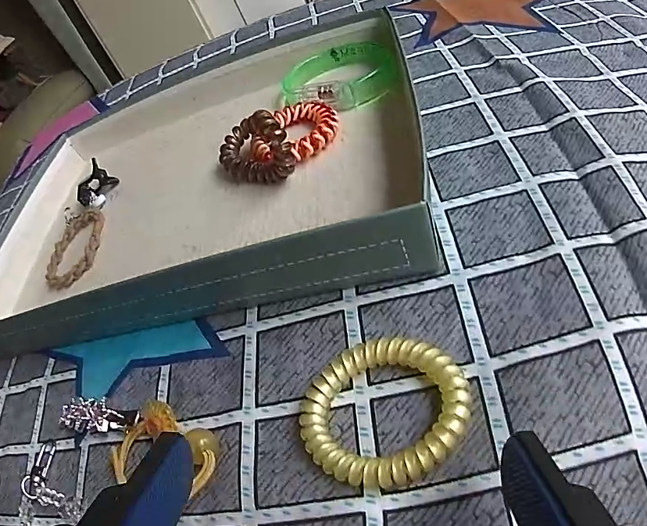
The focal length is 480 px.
How far are point (636, 84) and point (435, 288) from each other? In cm, please. Round it. Number only.
=> 18
Given point (230, 121) and point (484, 366), return the one farther from the camera.
=> point (230, 121)
depth from camera for point (233, 42)
In cm, please. Round it. Number only.
=> 45
How far is point (7, 404) beyond point (435, 288) as seen from the camera? In cm, please. Round it. Number only.
=> 5
Measure the straight-line distance from point (625, 284) to point (484, 366). In cm, please. Round it. Number only.
=> 6
Can you tell how much farther the camera is from point (636, 84) than from point (625, 284)? In cm, please. Round it. Number only.
=> 7
Taking depth into account, what's the distance between point (7, 404) and point (233, 42)? In cm, please. Round it. Number only.
=> 39
